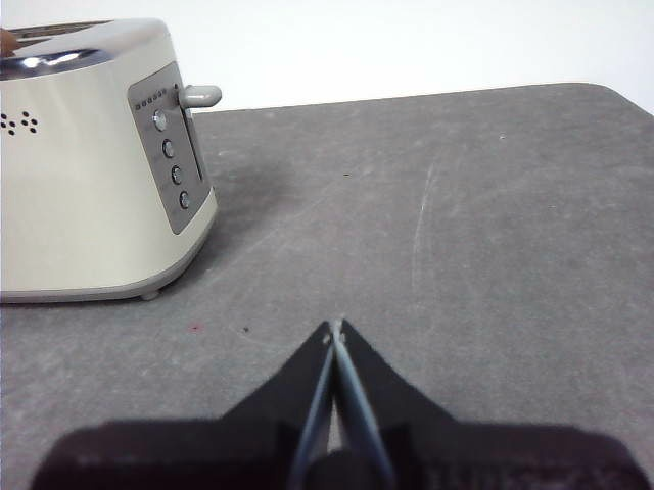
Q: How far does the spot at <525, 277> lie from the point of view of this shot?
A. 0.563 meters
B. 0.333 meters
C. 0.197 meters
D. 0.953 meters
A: B. 0.333 meters
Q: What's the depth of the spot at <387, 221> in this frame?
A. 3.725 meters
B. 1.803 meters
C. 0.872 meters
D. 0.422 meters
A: D. 0.422 meters
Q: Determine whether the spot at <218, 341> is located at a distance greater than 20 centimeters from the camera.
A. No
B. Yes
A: B. Yes
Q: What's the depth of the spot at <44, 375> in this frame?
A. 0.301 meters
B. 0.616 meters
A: A. 0.301 meters
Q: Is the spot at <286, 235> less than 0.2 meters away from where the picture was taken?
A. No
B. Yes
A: A. No
